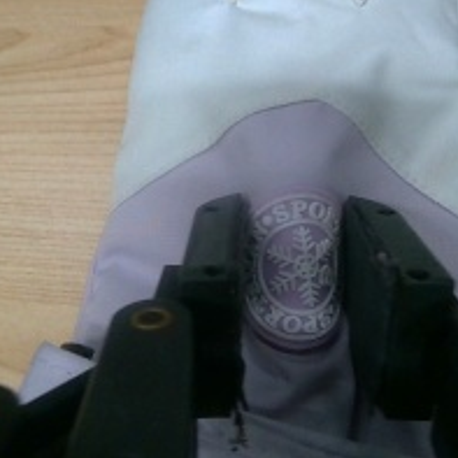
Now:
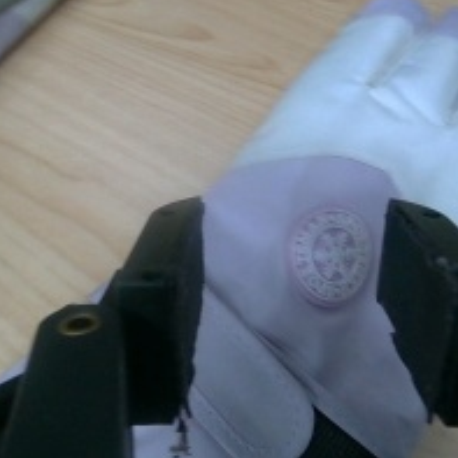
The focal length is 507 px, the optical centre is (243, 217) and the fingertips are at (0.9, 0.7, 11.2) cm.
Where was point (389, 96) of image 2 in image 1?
out of view
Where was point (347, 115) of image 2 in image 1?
[225, 50]
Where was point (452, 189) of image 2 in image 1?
[409, 80]
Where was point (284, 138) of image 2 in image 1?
[163, 125]
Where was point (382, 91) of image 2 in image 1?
out of view
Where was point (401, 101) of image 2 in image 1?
out of view
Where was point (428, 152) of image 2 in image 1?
[355, 45]
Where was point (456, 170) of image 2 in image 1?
[403, 52]
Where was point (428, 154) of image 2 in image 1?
[357, 48]
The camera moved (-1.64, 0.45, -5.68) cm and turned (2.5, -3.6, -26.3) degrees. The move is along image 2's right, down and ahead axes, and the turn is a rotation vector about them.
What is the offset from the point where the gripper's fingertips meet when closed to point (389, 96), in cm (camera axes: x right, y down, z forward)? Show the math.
Same point in image 1: out of view, so can't triangulate
Depth ≈ 17.7 cm
Right of the camera = (x - centre x) * depth / focal length = (389 - 243) * 17.7 / 507 = 5.1 cm
Down from the camera = (y - centre y) * depth / focal length = (96 - 217) * 17.7 / 507 = -4.2 cm
From the fingertips = (right, down, depth) - fingertips = (5.1, -4.2, 17.7) - (0.9, 0.7, 11.2) = (4.2, -4.9, 6.5) cm
If I closed now, would that point be between the fingertips? no
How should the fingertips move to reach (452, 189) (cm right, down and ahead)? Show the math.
Same point in image 1: (409, 80)
Lens distortion: small
Corrected for the turn = (409, 80) rotated by (-2.5, 3.6, 26.3) degrees = (482, 196)
Shift in x = 482 - 452 = 30 px
Pixels from centre = 482 - 243 = 239 px
Depth = (focal length * move right - pixels from centre * move ahead) / shift = (507 * (-1.64) - 239 * (-5.68)) / 30 = (-831.48 - (-1357.52)) / 30 = 526.04 / 30 = 17.5 cm
Right of the camera = (x - centre x) * depth / focal length = (452 - 243) * 17.5 / 507 = 7.2 cm
Down from the camera = (y - centre y) * depth / focal length = (189 - 217) * 17.5 / 507 = -1.0 cm
From the fingertips = (right, down, depth) - fingertips = (7.2, -1.0, 17.5) - (0.9, 0.7, 11.2) = (6.3, -1.7, 6.3) cm
If I closed now, would that point be between the fingertips? no
